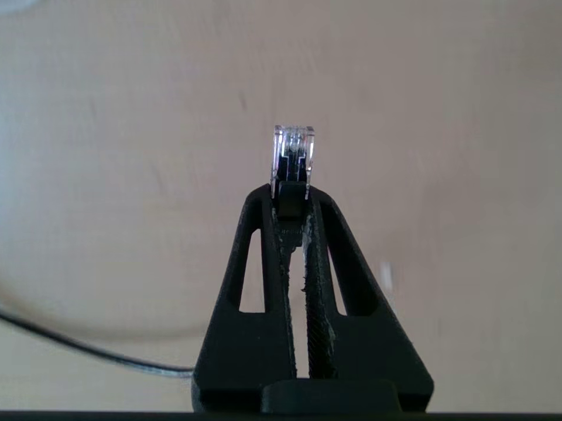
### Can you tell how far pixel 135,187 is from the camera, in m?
0.199m.

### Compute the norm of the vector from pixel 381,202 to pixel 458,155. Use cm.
4.9cm.

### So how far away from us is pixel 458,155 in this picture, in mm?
219mm.

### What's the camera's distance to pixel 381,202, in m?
0.224m.

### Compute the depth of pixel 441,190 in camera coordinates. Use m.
0.226m.

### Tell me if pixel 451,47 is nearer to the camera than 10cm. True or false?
False.

